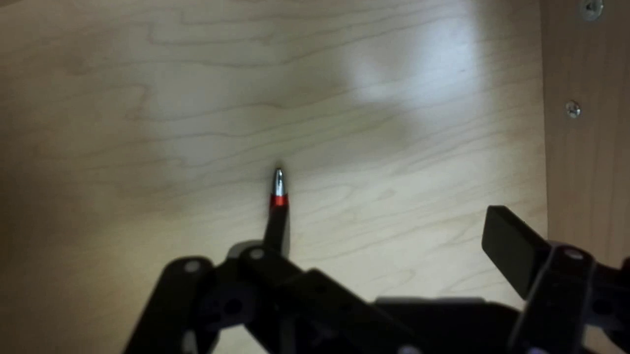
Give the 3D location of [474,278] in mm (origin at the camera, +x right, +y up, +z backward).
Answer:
(114, -73, -263)

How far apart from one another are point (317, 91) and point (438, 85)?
0.226ft

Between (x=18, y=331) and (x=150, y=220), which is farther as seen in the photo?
(x=18, y=331)

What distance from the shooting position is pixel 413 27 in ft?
0.625

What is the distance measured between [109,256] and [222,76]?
13.7 cm

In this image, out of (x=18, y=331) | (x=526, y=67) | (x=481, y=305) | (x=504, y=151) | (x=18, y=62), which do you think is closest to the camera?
(x=481, y=305)

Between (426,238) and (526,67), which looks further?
(426,238)

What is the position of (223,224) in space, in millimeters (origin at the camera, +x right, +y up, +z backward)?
(-59, -29, -228)

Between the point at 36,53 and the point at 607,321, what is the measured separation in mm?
265

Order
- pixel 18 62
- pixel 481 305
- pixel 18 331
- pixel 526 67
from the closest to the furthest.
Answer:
pixel 481 305 < pixel 18 62 < pixel 526 67 < pixel 18 331

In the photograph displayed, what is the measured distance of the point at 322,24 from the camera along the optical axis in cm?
18.6

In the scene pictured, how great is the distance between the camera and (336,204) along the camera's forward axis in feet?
0.754

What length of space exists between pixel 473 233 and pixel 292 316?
192mm

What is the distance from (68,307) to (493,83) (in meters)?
0.304

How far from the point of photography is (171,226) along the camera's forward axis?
0.225m

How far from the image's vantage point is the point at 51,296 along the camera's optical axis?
237 millimetres

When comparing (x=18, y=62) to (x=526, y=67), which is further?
(x=526, y=67)

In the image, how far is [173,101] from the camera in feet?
0.642

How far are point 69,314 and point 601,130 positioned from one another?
0.334 metres

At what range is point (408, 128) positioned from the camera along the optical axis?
0.699ft

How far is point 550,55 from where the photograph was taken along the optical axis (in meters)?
0.195

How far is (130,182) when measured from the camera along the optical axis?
21.2 centimetres

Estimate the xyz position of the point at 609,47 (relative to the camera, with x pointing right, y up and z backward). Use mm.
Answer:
(127, 57, -157)
